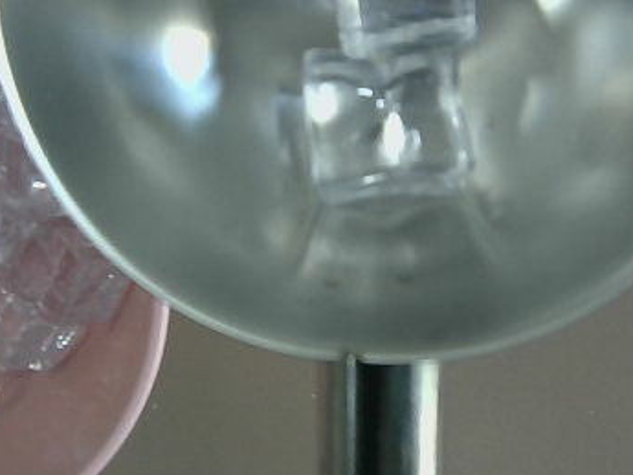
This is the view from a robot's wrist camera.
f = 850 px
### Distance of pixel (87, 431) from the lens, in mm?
236

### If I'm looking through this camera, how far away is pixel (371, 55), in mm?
114

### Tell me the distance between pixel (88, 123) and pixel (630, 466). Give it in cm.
29.5

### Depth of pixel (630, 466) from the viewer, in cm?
34.1

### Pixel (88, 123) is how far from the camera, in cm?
11.0

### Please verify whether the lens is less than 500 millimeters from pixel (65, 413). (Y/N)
Y

